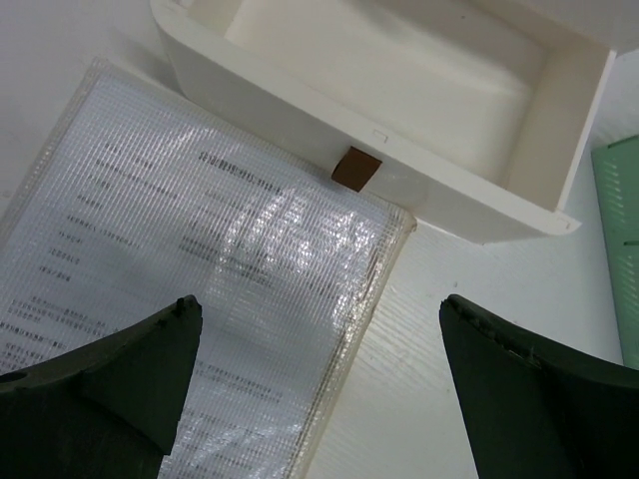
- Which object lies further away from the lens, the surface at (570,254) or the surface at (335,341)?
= surface at (570,254)
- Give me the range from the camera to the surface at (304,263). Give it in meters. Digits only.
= 0.266
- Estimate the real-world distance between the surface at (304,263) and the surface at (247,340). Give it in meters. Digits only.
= 0.062
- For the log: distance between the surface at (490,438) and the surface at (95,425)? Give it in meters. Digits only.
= 0.096
